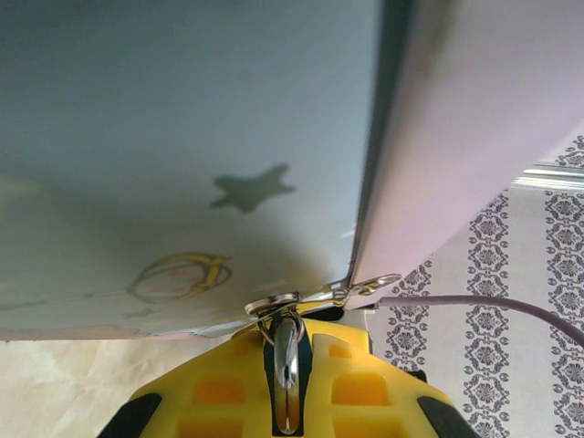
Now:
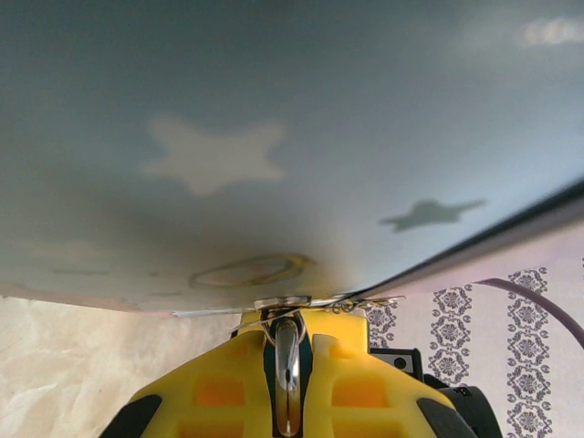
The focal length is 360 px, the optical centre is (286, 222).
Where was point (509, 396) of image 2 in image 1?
[555, 386]
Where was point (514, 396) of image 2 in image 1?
[561, 386]
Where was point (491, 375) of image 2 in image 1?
[533, 364]
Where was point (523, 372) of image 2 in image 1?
[569, 361]
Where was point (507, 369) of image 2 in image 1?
[551, 357]
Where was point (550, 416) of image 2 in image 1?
out of view
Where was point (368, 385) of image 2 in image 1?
on the gripper
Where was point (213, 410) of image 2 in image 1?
on the gripper
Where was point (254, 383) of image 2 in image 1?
on the gripper
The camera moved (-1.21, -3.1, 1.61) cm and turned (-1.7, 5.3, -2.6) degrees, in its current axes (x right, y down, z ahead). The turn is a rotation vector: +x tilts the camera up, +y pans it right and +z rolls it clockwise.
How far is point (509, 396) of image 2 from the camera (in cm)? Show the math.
In image 1: (555, 386)
Lens distortion: small
With the camera's turn undone = (555, 386) rotated by (1.7, -5.3, 2.6) degrees = (497, 374)
Disparity in y = 374 - 396 = -22 px
Pixels from centre = 374 - 222 = 152 px
Depth = (focal length * move down - pixels from centre * move ahead) / disparity = (360 * (-3.1) - 152 * 1.61) / (-22) = (-1116 - 244.72) / (-22) = -1360.72 / (-22) = 61.9 cm
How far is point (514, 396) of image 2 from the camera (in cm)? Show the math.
In image 1: (561, 386)
Lens distortion: small
With the camera's turn undone = (561, 386) rotated by (1.7, -5.3, 2.6) degrees = (502, 374)
Disparity in y = 374 - 396 = -22 px
Pixels from centre = 374 - 222 = 152 px
Depth = (focal length * move down - pixels from centre * move ahead) / disparity = (360 * (-3.1) - 152 * 1.61) / (-22) = (-1116 - 244.72) / (-22) = -1360.72 / (-22) = 61.9 cm
